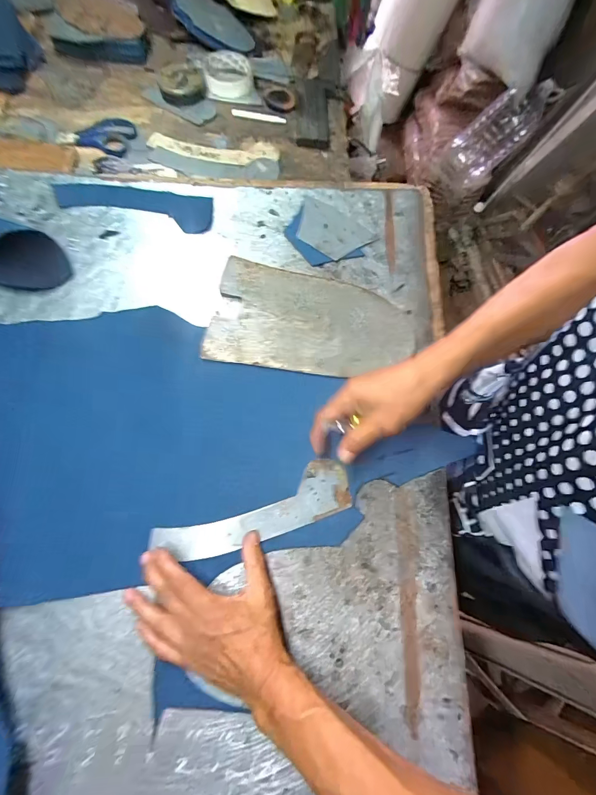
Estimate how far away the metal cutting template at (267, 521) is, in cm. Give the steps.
Opposite edges: (149, 549), (345, 469)
Physical size: about 23.3 cm
Size in pixels = sqrt((345 - 149)^2 + (549 - 469)^2) = 212 px
Focal length: about 360 px
Distance = focal length * physical size / size in pixels = 360 * 23.3 / 212 = 39.6 cm
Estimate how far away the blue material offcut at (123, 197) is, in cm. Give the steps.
Opposite edges: (55, 195), (212, 217)
Physical size: about 22.9 cm
Size in pixels = sqrt((212 - 55)^2 + (217 - 195)^2) = 159 px
Distance = focal length * physical size / size in pixels = 360 * 22.9 / 159 = 51.8 cm
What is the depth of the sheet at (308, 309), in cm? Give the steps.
Opposite edges: (219, 310), (409, 355)
Physical size: about 25.4 cm
Size in pixels = sqrt((409 - 219)^2 + (355 - 310)^2) = 195 px
Distance = focal length * physical size / size in pixels = 360 * 25.4 / 195 = 46.9 cm
